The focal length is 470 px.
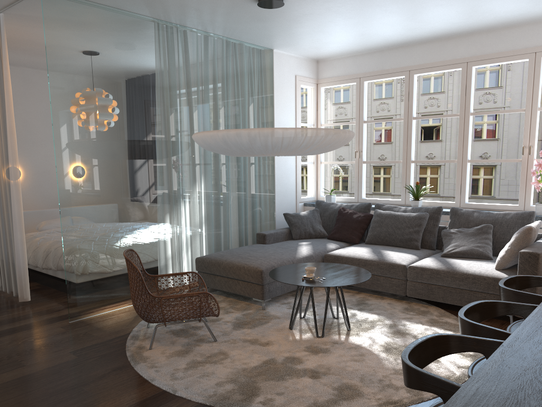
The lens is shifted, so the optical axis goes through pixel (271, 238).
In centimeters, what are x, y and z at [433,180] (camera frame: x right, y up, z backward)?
(2090, 743, -6030)

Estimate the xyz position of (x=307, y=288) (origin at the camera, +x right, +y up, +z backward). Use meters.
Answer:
(0.40, -0.55, -5.16)

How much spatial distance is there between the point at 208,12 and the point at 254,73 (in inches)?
52.3

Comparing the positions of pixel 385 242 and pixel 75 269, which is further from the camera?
pixel 385 242

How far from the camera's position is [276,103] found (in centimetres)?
601

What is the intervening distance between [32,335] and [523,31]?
559cm

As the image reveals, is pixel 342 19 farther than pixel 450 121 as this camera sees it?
No

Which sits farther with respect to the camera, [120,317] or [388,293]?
[388,293]

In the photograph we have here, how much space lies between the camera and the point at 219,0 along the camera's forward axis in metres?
4.08

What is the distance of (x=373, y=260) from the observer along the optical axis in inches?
185

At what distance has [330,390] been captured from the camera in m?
2.86

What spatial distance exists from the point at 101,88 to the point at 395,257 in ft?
10.5

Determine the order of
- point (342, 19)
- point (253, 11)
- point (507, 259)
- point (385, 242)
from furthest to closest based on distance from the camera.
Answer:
point (385, 242) > point (342, 19) > point (253, 11) > point (507, 259)

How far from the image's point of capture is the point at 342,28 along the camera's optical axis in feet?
16.4

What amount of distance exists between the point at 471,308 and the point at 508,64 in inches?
2384

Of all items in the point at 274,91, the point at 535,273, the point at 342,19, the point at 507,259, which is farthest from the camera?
the point at 274,91

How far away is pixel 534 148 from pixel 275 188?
3003 millimetres

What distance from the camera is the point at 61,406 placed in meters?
2.73

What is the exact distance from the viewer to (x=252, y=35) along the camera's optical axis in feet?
17.1

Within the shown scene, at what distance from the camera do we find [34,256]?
5294 millimetres

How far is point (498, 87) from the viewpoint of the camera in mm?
54171

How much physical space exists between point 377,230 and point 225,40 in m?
2.74

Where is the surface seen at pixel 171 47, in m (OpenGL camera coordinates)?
(-1.01, 1.92, -4.73)
